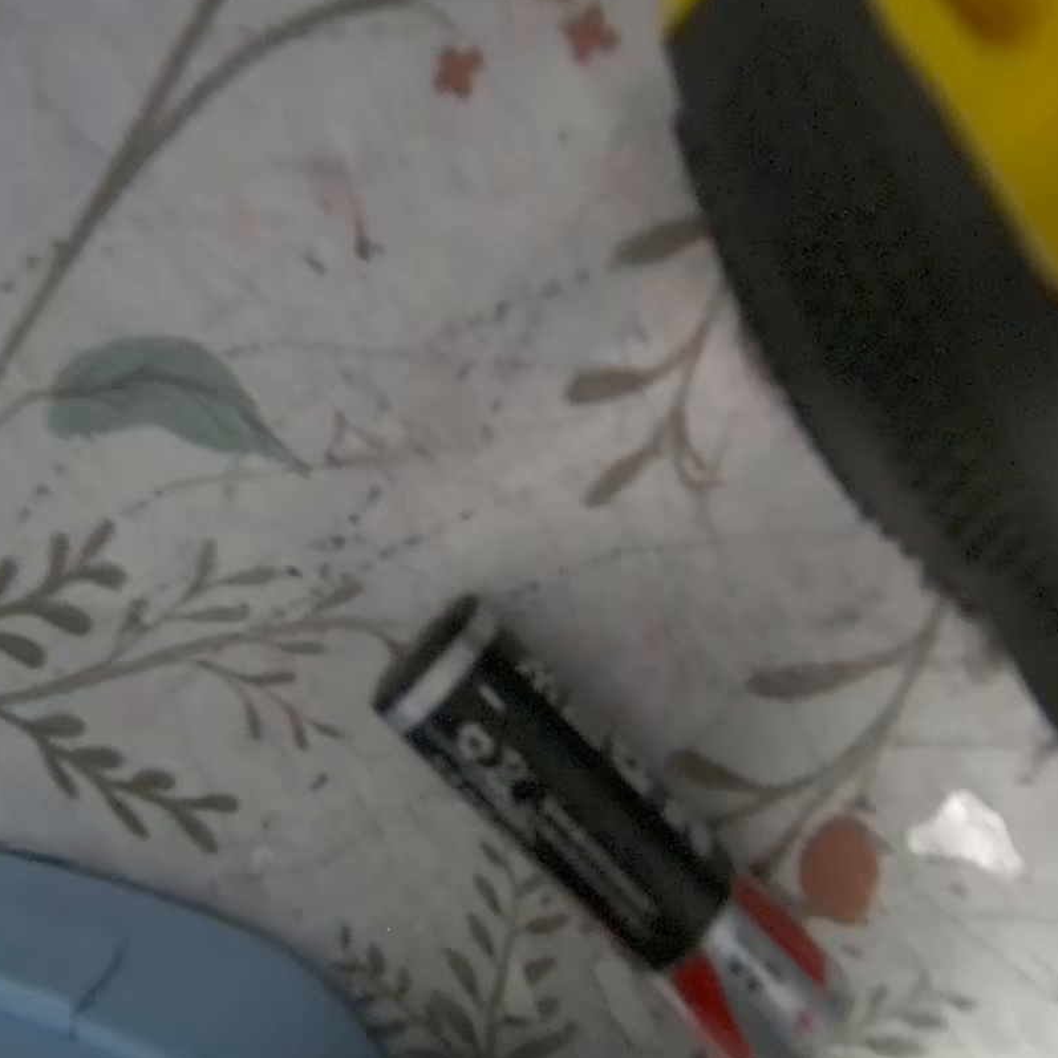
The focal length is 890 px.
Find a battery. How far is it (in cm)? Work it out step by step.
Position in the image: (473, 698)
Edges: (415, 641), (820, 1046)
Span in the image = √((820 − 415)² + (1046 − 641)²) = 573 px
True span ≈ 4.7 cm
Depth = focal length × true span / span in the image = 890 × 4.7 / 573 = 7.3 cm
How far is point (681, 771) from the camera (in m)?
0.083
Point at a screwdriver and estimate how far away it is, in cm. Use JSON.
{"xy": [986, 206], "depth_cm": 4.5}
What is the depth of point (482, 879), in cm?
9.1
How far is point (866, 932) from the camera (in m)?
0.083
